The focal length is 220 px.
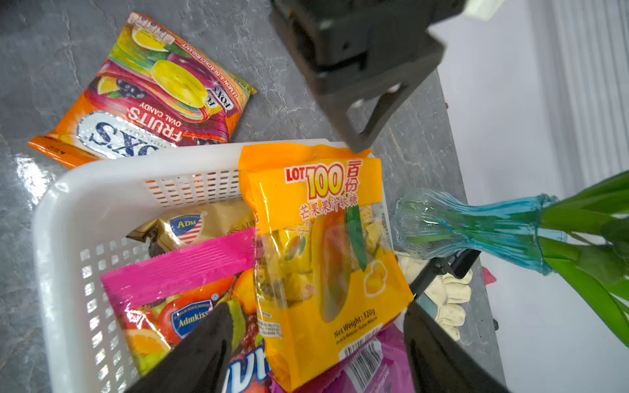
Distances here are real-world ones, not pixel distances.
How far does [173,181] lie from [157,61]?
0.454ft

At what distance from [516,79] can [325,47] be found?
491 millimetres

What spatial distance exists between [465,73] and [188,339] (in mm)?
583

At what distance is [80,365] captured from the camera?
0.131 m

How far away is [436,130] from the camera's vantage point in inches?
18.36

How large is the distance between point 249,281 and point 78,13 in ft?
0.961

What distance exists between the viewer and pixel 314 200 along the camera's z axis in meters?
0.173

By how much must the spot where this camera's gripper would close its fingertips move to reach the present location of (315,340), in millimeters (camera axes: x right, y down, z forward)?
(0, 52, 68)

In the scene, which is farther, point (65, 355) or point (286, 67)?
point (286, 67)

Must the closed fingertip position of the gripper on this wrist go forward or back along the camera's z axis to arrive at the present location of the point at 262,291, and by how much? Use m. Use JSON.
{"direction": "forward", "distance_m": 0.064}

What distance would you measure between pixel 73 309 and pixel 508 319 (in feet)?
2.286

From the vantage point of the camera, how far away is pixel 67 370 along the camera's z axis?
126mm

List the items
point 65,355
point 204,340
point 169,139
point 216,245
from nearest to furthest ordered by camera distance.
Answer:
point 204,340, point 65,355, point 216,245, point 169,139

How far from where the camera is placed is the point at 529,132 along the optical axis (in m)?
0.394

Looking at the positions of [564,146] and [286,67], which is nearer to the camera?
[286,67]

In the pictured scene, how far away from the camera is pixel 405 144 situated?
0.420 meters

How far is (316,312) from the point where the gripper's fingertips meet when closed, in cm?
7.9

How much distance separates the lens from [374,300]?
19.7cm

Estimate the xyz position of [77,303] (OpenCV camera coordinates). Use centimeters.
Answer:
(-14.4, 6.3, 13.4)

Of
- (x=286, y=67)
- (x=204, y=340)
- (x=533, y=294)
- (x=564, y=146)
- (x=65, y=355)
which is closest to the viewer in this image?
(x=204, y=340)

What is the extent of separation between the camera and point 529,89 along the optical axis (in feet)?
1.254

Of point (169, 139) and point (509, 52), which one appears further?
point (509, 52)

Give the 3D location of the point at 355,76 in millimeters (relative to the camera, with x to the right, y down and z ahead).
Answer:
(18, -48, 98)

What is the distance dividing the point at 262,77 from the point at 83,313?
0.278m

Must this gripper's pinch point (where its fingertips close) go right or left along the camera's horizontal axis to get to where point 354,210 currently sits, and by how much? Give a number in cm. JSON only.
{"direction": "right", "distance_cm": 3.5}

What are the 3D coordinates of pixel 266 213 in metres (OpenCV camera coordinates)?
(-0.034, 0.014, 0.156)

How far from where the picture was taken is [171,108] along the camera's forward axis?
0.733ft
